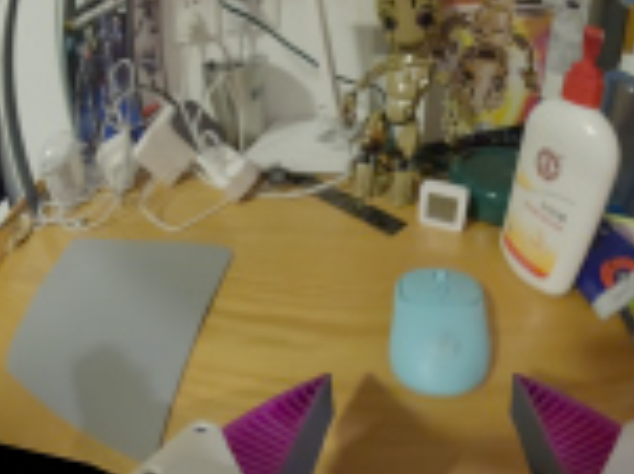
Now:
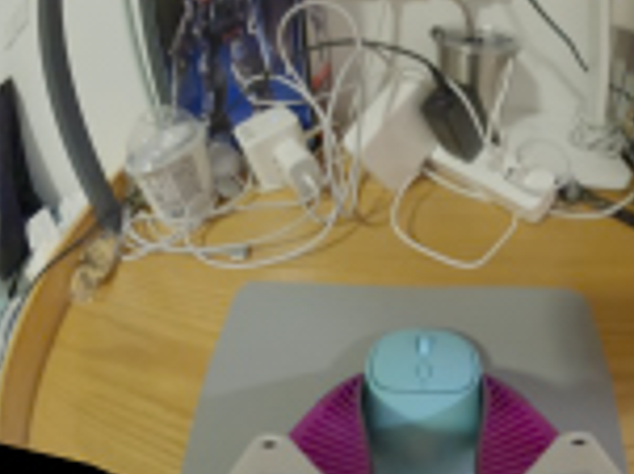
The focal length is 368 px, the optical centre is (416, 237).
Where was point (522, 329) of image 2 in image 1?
[173, 268]
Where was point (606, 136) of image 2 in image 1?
[340, 127]
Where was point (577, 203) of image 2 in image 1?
[290, 186]
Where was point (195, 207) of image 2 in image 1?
[69, 195]
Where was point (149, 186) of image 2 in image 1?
[48, 182]
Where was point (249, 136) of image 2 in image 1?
[100, 149]
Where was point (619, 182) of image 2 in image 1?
[338, 167]
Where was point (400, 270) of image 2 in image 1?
[139, 232]
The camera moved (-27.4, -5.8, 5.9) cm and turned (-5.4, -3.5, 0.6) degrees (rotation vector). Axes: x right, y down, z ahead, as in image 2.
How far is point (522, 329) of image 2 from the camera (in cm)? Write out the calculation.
In image 1: (173, 268)
Lens distortion: too large to triangulate
Estimated depth ~ 23.5 cm
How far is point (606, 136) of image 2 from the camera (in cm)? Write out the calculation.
In image 1: (340, 127)
Lens distortion: too large to triangulate
Estimated depth ~ 36.2 cm
